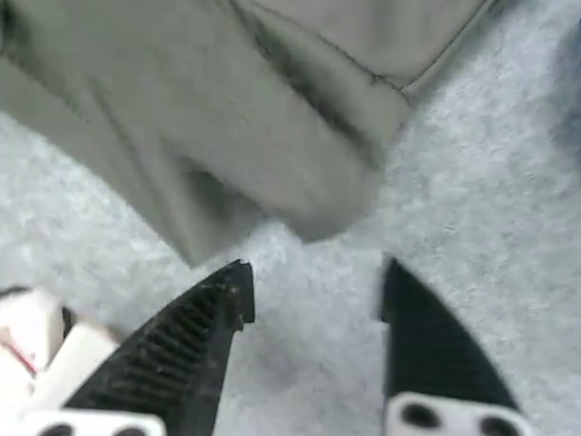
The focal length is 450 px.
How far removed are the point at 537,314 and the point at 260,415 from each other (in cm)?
13.2

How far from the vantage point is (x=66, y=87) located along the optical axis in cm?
14.7

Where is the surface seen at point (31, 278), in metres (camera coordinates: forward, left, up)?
(0.181, 0.105, -0.024)

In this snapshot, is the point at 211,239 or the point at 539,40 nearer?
the point at 539,40

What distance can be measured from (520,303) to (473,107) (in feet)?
0.29

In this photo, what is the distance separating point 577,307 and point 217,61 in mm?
172

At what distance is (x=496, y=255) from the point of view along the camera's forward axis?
0.18 m

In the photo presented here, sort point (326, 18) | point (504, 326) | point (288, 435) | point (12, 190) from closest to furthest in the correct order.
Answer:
point (326, 18), point (12, 190), point (504, 326), point (288, 435)

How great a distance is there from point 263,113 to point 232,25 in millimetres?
28

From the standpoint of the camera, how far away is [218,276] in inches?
4.88

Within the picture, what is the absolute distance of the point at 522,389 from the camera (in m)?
0.21

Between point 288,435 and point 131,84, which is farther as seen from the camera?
point 288,435

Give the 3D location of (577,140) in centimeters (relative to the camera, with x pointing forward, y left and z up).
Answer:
(15.5, -9.8, 2.6)

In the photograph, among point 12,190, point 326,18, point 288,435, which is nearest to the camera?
point 326,18

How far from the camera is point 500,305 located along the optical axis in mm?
188

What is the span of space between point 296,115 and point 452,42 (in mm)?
52

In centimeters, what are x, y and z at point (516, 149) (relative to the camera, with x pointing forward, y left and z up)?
(15.7, -7.8, 2.3)

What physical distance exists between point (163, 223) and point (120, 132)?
0.119 ft

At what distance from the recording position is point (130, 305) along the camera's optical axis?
0.612ft

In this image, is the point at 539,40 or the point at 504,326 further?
the point at 504,326

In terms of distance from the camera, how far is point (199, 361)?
0.307ft

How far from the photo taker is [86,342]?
182mm

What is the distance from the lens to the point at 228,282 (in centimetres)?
12.2
